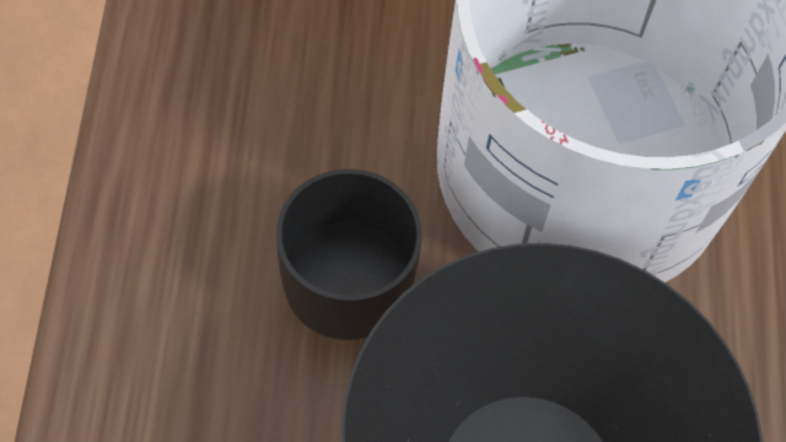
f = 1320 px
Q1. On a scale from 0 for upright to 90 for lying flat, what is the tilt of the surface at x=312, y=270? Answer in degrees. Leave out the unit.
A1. 90

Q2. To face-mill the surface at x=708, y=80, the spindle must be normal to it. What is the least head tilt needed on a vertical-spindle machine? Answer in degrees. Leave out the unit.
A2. 88

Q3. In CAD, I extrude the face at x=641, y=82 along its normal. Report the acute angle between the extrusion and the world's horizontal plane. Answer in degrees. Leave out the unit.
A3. 90

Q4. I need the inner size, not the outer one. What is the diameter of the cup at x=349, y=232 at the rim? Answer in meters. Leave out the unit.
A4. 0.054

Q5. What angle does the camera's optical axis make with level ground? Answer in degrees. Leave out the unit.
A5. 63

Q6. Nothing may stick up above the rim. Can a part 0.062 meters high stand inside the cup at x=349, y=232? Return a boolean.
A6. false

